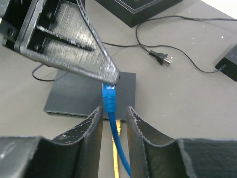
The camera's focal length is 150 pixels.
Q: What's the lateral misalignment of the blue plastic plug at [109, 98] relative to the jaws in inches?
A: Just about 0.2 inches to the left.
